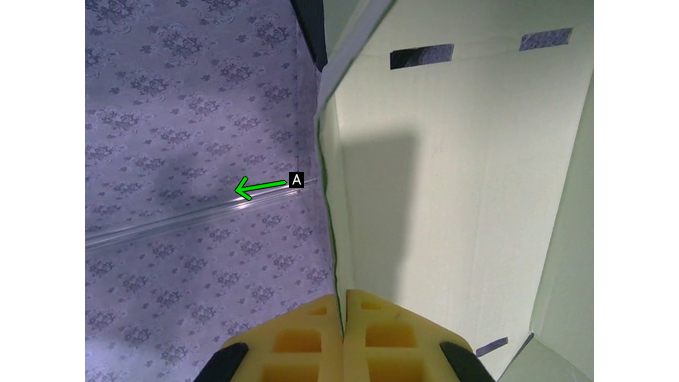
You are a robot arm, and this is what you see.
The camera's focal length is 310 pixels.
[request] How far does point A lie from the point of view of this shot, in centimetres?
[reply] Approximately 78.0 cm
